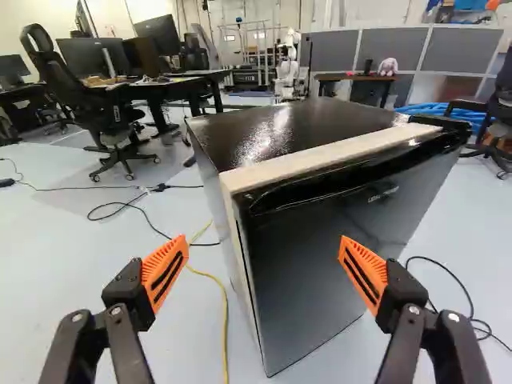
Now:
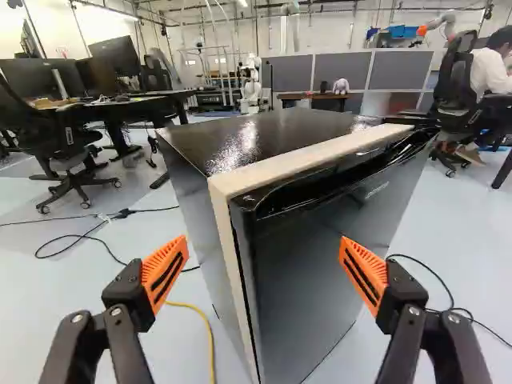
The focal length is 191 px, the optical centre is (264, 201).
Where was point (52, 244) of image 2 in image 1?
[101, 209]
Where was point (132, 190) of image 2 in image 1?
[169, 166]
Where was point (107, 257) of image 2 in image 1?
[145, 224]
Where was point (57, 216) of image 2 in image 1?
[106, 185]
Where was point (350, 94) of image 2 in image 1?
[398, 76]
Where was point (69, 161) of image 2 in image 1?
[116, 136]
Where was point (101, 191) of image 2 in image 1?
[143, 165]
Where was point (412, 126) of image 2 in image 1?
[440, 128]
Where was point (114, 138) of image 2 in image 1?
[155, 116]
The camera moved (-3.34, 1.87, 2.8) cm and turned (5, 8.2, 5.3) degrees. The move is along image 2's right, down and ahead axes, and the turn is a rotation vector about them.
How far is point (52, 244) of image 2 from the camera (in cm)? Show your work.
Same point in image 1: (101, 209)
Lens distortion: too large to triangulate
Depth ~ 123.0 cm
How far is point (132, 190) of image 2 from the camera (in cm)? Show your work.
Same point in image 1: (169, 166)
Lens distortion: small
With the camera's turn undone = (169, 166) rotated by (-5, -8.2, -5.3) degrees = (131, 192)
Disparity in y = 192 - 190 = 2 px, too small to triangulate
Depth ~ 183.7 cm
